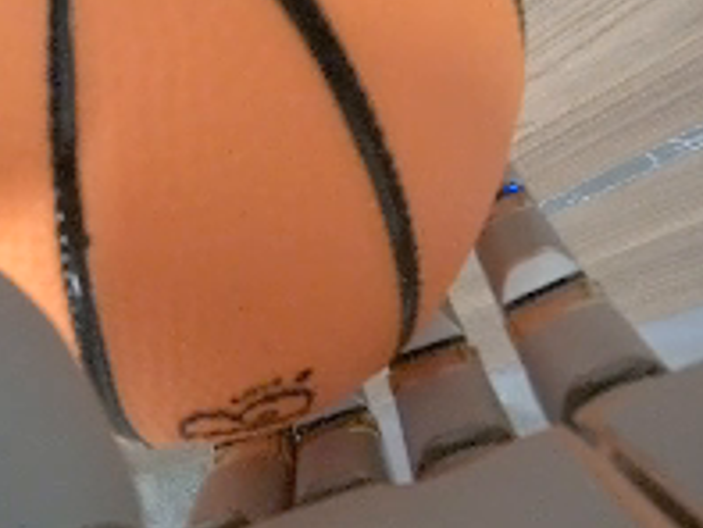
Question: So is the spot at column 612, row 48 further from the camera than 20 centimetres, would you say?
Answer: yes

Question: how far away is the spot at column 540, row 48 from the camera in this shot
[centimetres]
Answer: About 30.3 centimetres.

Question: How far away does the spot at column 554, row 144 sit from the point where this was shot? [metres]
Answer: It's roughly 0.370 metres from the lens.

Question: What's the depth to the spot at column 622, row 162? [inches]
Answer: Roughly 15.6 inches from the viewpoint.

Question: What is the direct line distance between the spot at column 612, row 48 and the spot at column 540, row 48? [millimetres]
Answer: approx 27 millimetres

